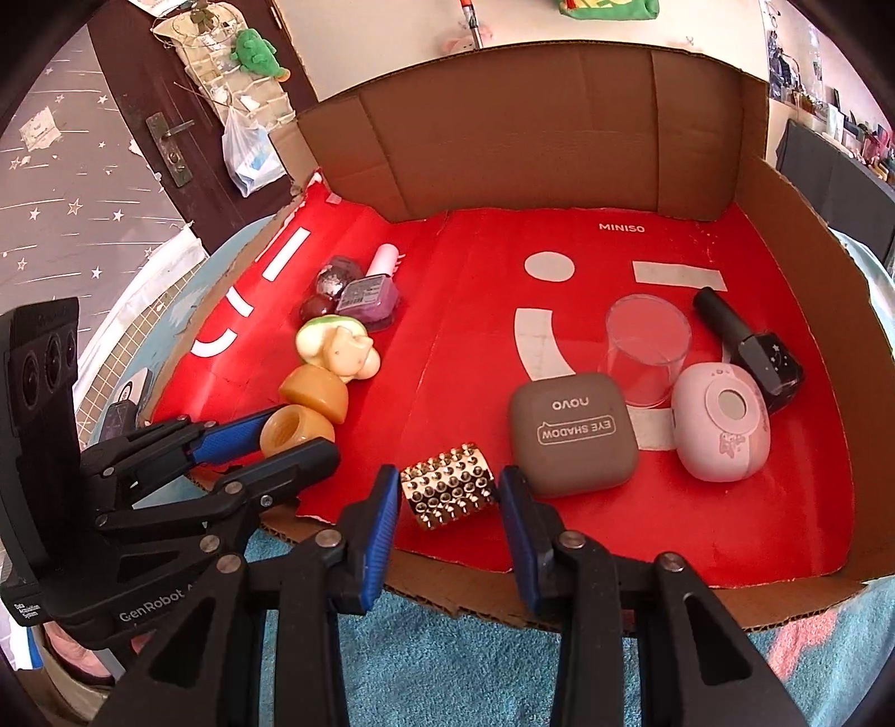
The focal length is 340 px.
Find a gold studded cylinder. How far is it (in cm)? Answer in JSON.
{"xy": [452, 485], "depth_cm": 10.9}
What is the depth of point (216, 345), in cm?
19.2
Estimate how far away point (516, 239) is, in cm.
22.4
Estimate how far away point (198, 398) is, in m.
0.18
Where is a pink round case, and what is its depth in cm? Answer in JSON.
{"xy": [719, 415], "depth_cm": 9.9}
